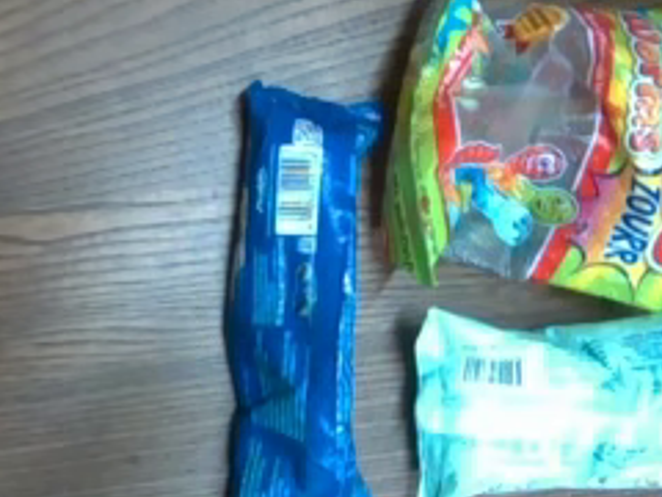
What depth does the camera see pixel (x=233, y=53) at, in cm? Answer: Approximately 39.1cm
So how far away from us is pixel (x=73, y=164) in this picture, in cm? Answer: Approximately 37.2cm
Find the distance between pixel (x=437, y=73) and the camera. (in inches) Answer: Approximately 14.9in
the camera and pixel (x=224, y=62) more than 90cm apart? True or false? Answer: False
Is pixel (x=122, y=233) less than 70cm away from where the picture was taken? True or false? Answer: True
